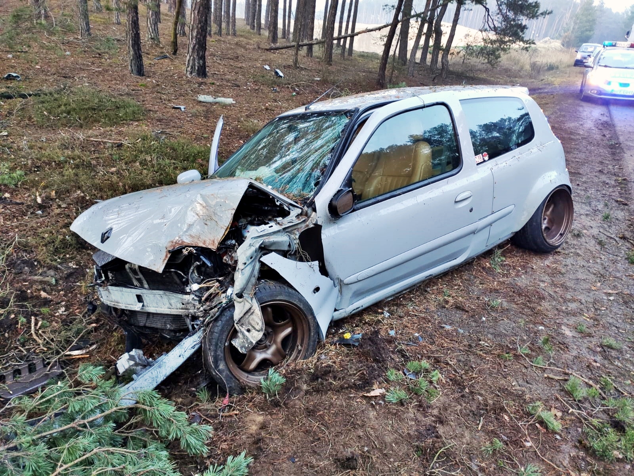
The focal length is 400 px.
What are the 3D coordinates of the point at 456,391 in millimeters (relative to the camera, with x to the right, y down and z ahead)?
(892, 981, 2582)

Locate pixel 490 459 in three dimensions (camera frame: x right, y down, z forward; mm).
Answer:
(913, 1168, 2123)

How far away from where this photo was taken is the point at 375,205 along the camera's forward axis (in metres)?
2.95

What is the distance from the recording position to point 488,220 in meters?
3.64

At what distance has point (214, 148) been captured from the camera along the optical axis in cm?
392

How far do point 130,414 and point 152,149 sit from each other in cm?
450

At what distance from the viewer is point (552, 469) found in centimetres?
208

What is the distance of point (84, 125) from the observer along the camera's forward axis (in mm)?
6613

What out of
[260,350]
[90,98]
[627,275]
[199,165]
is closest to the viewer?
[260,350]

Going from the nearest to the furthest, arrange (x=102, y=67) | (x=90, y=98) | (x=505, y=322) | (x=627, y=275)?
1. (x=505, y=322)
2. (x=627, y=275)
3. (x=90, y=98)
4. (x=102, y=67)

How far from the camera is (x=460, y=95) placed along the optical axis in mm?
3574

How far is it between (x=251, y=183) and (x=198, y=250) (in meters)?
0.62

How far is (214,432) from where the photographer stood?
230cm

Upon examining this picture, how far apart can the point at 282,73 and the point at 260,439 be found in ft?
42.0

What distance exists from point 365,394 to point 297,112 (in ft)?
8.24

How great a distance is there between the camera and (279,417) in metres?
2.38

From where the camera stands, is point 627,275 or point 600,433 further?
point 627,275

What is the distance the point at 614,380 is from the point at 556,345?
0.42 meters

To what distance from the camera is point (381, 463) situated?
209 cm

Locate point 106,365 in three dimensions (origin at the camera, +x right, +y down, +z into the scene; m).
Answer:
(-1.56, 0.94, 2.98)

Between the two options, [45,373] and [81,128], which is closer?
[45,373]

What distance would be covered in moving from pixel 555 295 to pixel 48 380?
4081 millimetres

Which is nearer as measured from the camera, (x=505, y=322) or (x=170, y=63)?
(x=505, y=322)
